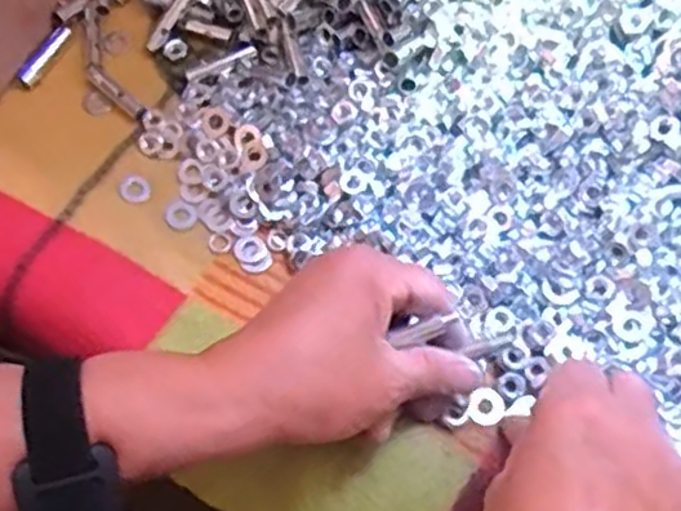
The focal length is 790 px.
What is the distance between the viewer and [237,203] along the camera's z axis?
0.429m

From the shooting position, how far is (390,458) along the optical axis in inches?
14.24

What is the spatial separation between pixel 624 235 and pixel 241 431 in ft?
0.686

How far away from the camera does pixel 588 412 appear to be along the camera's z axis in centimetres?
28.3

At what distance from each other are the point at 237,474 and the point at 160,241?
128 millimetres

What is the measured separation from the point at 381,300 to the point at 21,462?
0.150 m

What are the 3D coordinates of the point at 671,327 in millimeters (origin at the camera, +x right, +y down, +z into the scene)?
(158, 34, 380)

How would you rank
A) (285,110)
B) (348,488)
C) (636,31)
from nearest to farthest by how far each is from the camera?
(348,488)
(636,31)
(285,110)

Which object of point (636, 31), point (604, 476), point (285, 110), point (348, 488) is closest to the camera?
point (604, 476)

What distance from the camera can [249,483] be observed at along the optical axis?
38.1 centimetres

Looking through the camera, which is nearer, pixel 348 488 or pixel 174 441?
pixel 174 441

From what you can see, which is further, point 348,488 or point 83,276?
point 83,276

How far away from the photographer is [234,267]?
418 millimetres

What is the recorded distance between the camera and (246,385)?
12.05 inches

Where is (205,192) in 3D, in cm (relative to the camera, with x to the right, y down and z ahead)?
(-7.4, -3.4, 43.4)

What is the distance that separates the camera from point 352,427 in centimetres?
31.9

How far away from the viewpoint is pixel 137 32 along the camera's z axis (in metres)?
0.485

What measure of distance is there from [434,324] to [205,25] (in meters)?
0.252

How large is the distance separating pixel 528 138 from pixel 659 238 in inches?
3.18

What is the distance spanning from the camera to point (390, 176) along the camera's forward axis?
1.365ft

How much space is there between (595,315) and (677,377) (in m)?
0.047

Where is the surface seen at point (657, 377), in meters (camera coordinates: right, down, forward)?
(0.149, 0.057, 0.374)
